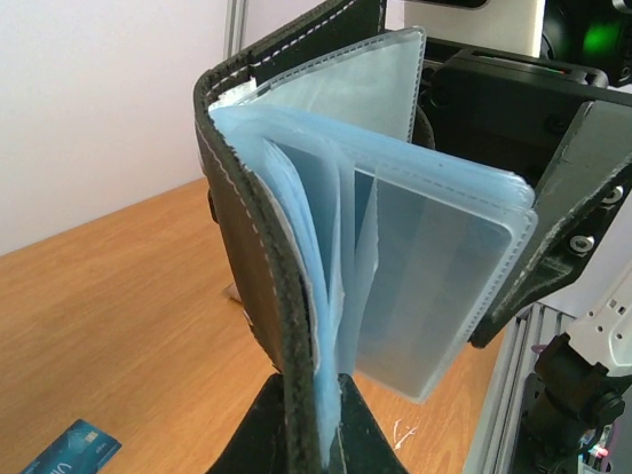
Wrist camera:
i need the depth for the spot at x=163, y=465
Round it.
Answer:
18 inches
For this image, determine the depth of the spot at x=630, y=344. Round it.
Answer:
18 inches
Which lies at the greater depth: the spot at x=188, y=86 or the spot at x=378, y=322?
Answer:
the spot at x=188, y=86
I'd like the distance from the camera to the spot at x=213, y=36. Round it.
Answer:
34 inches
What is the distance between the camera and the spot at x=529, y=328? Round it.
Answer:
30 inches
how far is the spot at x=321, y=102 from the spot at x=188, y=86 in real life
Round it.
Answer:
33 inches
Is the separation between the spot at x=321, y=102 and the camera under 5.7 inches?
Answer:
yes
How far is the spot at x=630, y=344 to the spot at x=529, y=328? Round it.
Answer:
13 inches
